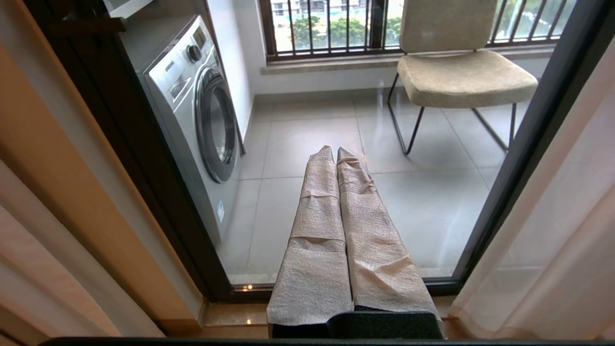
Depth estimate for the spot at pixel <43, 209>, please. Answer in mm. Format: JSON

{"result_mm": 631}

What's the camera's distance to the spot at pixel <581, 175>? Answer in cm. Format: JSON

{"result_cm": 55}

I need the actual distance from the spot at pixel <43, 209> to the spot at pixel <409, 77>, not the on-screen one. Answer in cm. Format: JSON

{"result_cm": 139}

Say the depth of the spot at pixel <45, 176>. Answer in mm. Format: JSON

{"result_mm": 618}

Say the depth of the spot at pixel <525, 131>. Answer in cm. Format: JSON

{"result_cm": 69}

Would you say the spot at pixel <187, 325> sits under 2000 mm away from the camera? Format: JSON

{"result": true}

